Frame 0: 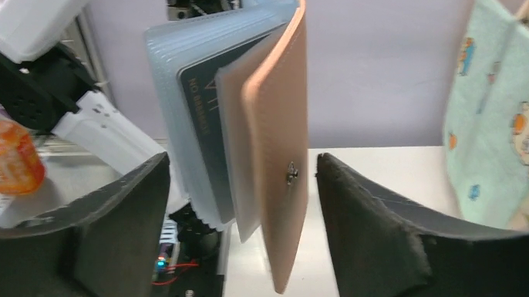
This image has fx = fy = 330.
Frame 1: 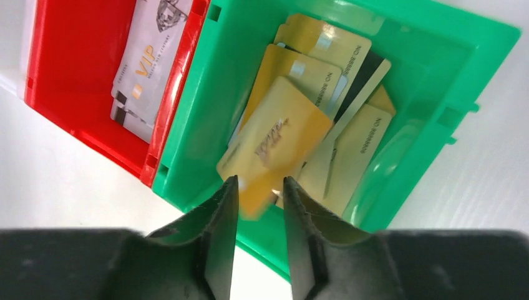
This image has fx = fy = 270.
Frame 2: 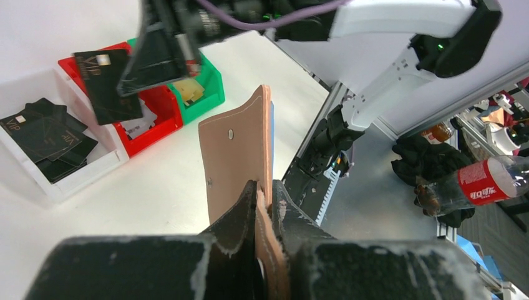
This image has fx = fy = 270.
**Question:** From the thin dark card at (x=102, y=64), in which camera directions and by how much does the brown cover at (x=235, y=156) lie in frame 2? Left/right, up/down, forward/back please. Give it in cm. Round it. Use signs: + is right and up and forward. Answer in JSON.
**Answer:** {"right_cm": 17, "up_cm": -10, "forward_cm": -14}

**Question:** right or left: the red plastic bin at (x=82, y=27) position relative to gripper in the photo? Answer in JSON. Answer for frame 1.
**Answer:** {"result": "left"}

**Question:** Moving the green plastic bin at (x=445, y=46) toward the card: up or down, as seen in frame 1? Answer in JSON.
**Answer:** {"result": "down"}

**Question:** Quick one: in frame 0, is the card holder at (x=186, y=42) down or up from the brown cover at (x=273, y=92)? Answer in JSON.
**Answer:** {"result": "up"}

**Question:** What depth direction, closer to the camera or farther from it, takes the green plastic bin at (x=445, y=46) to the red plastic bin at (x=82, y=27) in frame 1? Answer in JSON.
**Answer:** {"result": "farther"}

